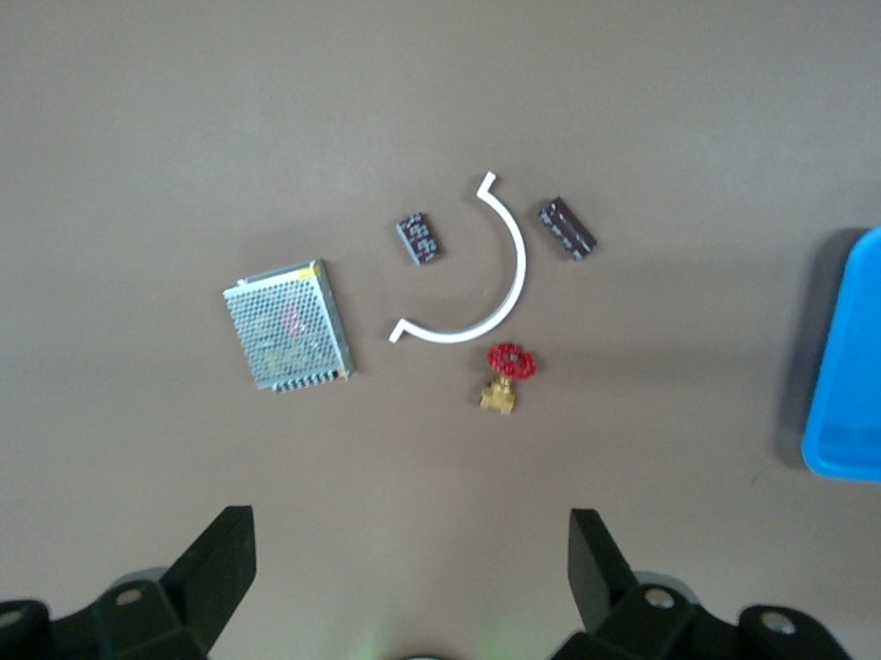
How far above or below the gripper's pointing line is the electrolytic capacitor in the wrist camera image?
[A] 13.5 centimeters down
[B] 13.5 centimeters up

B

With 20 centimeters more along my pointing direction, would I still be short of the electrolytic capacitor?
[A] No
[B] Yes

B

Measure the sideways offset of the electrolytic capacitor from the jaws.
[A] 13.0 centimeters to the right
[B] 13.0 centimeters to the left

A

